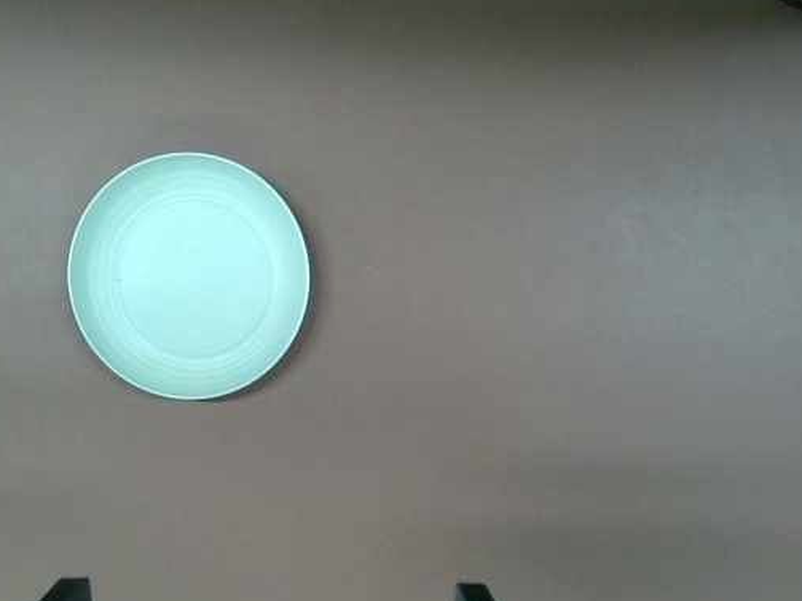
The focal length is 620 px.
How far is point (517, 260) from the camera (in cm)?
57.8
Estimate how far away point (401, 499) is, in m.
0.604
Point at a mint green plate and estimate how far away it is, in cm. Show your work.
Location: (185, 260)
Opposite edges: (188, 153), (188, 399)
Apparent span = 399 - 153 = 246 px
Actual span: about 23.0 cm
Depth = focal length * actual span / apparent span = 620 * 23.0 / 246 = 58.0 cm
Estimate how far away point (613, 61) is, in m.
0.557
